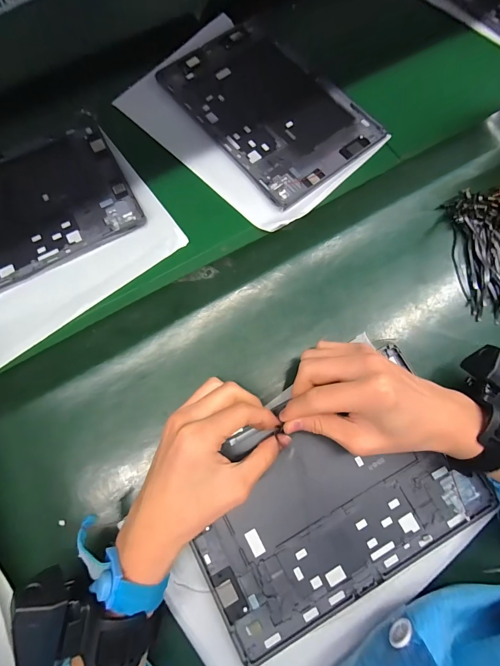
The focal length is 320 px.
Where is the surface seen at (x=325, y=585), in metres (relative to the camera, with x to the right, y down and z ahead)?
(0.064, 0.215, 0.271)

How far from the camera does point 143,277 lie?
344 mm

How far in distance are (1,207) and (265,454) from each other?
0.398 metres

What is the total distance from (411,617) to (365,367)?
0.615ft

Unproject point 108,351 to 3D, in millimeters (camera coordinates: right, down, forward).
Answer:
(-139, 18, 312)

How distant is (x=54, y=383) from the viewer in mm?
303

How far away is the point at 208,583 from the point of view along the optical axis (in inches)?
10.56

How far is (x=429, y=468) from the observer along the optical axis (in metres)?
0.292

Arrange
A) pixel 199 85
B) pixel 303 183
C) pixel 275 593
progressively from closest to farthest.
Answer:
pixel 275 593 → pixel 303 183 → pixel 199 85

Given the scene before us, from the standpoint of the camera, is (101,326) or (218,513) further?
(101,326)

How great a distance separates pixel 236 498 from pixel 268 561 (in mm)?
88

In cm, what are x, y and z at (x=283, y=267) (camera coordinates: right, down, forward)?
(3.6, -7.0, 33.8)

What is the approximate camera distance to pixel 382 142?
379mm

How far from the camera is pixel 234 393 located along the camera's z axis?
273mm

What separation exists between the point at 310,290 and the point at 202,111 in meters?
0.268

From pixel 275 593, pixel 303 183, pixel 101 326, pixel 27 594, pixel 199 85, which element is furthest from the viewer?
pixel 199 85

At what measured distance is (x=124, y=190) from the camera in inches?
14.44

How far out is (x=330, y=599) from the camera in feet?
0.883

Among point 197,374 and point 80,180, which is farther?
point 80,180

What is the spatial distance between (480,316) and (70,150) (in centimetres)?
49.4

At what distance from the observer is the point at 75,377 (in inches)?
12.11

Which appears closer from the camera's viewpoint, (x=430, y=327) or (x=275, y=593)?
(x=275, y=593)

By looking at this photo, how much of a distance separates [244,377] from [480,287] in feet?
0.860
